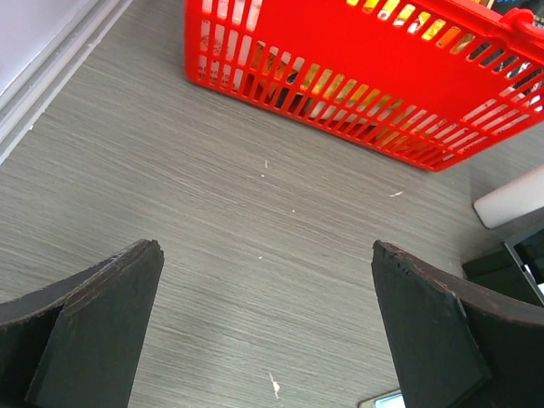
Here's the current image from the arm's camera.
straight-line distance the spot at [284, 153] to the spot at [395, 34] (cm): 18
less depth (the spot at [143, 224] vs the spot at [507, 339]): spot at [507, 339]
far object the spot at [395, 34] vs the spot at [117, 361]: spot at [395, 34]
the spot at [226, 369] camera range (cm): 33
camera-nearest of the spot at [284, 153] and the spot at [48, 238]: spot at [48, 238]
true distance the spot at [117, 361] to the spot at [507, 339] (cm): 10
